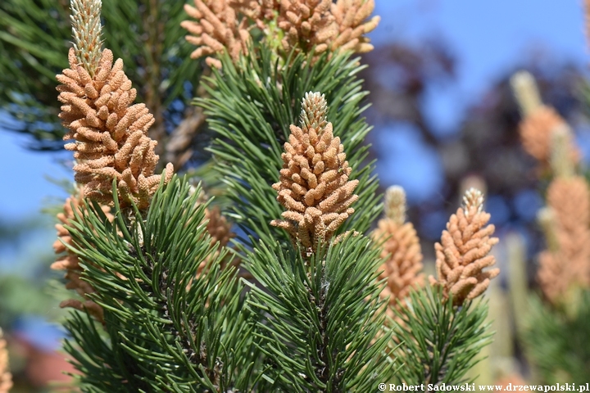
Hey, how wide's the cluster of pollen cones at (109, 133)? 2.9 cm.
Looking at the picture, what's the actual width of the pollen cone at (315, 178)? 2.7 cm.
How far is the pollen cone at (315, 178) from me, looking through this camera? 29.8 cm.
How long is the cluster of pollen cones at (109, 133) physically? 5.5 cm.
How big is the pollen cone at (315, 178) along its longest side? 5.1 cm.
